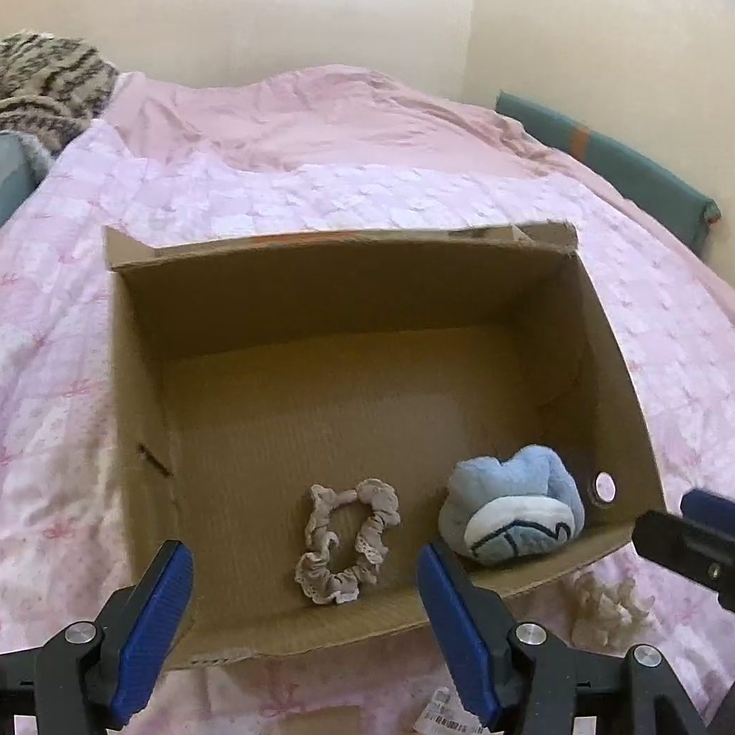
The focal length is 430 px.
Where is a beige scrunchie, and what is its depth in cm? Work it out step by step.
Pixel: (323, 587)
Opposite edges: (305, 534), (386, 548)
Apparent size = √((386 - 305)² + (548 - 534)²) = 82 px
Physical size ≈ 4.9 cm
Distance from the camera = focal length × physical size / apparent size = 430 × 4.9 / 82 = 25.7 cm
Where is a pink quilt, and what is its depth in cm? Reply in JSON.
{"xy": [15, 524], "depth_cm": 25.1}
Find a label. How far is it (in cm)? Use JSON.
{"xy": [444, 723], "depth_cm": 18.6}
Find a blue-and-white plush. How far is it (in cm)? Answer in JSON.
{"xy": [503, 511], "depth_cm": 20.9}
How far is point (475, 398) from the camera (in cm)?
30.1
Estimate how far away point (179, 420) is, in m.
0.275
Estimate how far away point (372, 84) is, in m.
1.095
